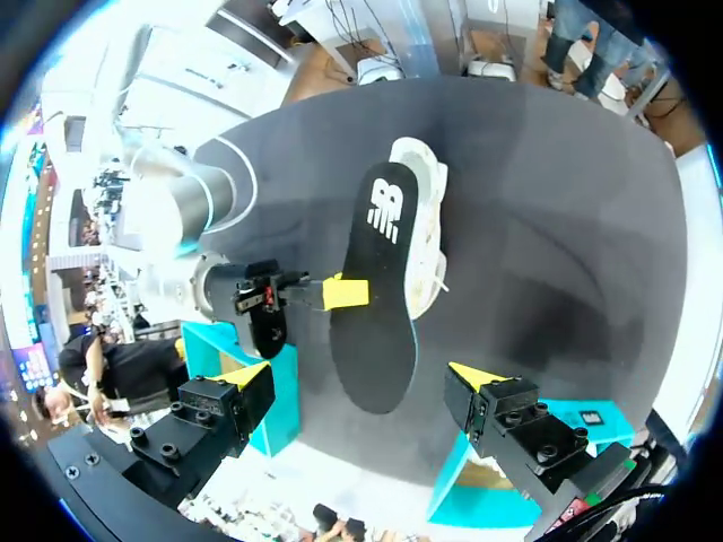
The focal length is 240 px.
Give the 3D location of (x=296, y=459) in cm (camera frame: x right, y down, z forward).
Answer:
(-21.2, 61.3, 61.1)

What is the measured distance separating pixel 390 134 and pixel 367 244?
329mm

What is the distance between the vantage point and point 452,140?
37.1 centimetres

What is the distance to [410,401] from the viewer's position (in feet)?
1.438

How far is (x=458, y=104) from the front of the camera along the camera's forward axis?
1.164ft

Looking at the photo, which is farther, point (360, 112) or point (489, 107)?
point (360, 112)

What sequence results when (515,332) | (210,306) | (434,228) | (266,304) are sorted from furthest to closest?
1. (515,332)
2. (434,228)
3. (210,306)
4. (266,304)

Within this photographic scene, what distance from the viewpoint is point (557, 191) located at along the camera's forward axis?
0.978 ft

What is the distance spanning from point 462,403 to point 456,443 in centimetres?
45.6

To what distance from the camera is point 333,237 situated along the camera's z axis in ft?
1.591

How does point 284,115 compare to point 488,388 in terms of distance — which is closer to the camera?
point 488,388

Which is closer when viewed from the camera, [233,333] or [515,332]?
[515,332]

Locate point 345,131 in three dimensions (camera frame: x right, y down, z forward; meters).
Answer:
(-0.032, -0.319, 0.457)

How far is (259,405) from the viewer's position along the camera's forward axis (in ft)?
0.283

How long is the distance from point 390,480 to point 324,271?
586 mm

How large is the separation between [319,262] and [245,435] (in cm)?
44.6

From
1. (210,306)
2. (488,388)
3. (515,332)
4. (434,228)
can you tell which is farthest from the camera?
(515,332)

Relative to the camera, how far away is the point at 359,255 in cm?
22.1

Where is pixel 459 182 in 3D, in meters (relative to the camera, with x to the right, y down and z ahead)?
(0.177, -0.167, 0.376)

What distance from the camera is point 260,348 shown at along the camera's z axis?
0.235 metres

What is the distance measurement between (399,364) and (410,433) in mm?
351

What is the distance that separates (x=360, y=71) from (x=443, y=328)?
1.205 metres

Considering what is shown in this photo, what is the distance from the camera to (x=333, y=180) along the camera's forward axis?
47.6 cm
